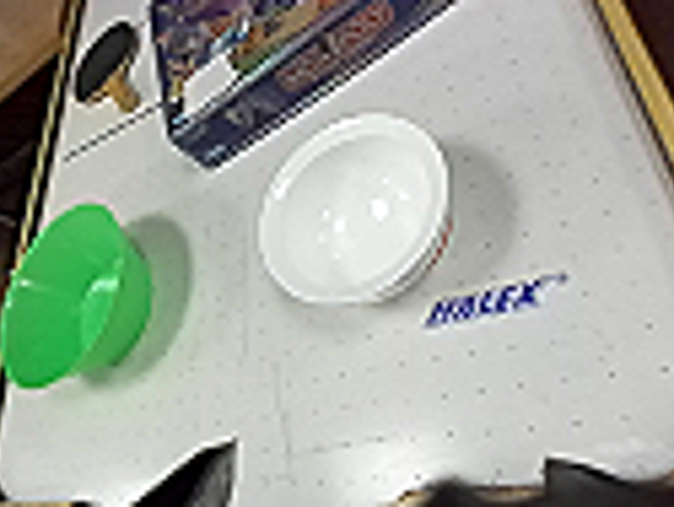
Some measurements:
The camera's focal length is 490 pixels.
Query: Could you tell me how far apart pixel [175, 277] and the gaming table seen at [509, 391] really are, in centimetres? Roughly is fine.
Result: About 36 centimetres apart.
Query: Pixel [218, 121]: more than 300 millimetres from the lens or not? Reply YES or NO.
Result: YES
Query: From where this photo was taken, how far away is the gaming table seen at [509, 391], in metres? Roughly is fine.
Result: Somewhere near 0.32 metres.
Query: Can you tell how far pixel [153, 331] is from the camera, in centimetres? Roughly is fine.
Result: Roughly 51 centimetres.
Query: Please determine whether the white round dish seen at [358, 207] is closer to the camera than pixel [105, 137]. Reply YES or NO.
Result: YES
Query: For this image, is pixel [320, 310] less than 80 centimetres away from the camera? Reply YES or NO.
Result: YES
